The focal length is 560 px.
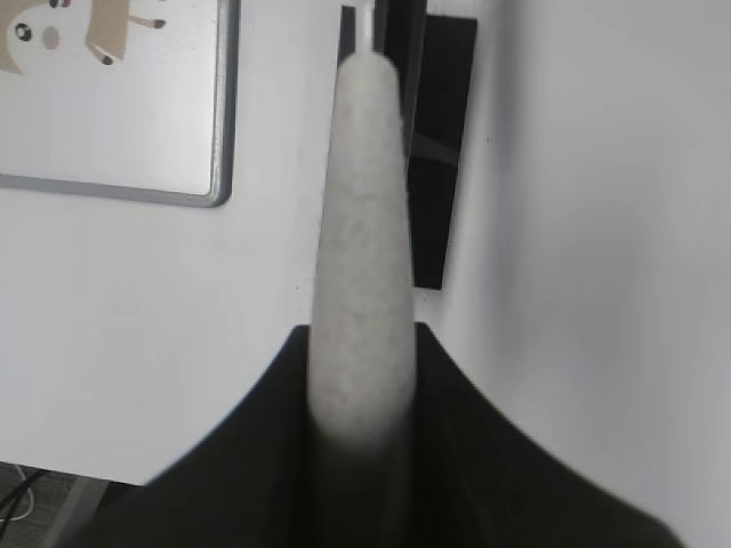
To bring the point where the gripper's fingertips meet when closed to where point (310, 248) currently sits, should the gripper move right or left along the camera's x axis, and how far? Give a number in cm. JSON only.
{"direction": "left", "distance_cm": 3.5}

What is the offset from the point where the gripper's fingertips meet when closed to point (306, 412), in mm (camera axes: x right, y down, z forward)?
(-9, 0, -32)

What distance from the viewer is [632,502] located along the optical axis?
360mm

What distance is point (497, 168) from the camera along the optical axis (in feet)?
1.100

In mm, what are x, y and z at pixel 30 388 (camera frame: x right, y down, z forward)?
(-226, 91, 378)

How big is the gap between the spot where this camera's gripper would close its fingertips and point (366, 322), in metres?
0.036

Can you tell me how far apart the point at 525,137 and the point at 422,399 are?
0.272 m

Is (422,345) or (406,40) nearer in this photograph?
(422,345)

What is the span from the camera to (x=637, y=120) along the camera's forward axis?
12.81 inches

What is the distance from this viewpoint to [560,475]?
0.225 feet

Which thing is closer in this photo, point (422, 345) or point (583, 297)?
point (422, 345)

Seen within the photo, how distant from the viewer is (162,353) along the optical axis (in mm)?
368

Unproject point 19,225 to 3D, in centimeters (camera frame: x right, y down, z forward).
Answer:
(-22.3, -1.8, 36.3)

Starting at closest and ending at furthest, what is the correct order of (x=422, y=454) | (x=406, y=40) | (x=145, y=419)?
(x=422, y=454)
(x=406, y=40)
(x=145, y=419)

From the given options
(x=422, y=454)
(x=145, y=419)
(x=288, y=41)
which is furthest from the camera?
(x=145, y=419)

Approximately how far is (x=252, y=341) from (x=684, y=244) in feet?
0.887

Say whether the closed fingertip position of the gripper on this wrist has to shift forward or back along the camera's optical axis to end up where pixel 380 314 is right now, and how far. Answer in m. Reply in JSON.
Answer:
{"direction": "back", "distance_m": 0.033}

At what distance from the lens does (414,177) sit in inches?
13.13

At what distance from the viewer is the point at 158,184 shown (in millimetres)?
349

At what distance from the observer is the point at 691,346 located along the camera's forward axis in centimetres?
34.3

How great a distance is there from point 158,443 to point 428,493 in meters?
0.341

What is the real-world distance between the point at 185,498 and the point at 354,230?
4.6 cm

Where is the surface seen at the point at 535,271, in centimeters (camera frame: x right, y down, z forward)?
(10.2, 1.1, 34.3)

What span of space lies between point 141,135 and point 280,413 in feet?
1.002

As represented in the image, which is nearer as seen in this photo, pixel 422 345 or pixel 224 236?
pixel 422 345

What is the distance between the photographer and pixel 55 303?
1.209ft

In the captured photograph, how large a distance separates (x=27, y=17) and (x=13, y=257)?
0.149 metres
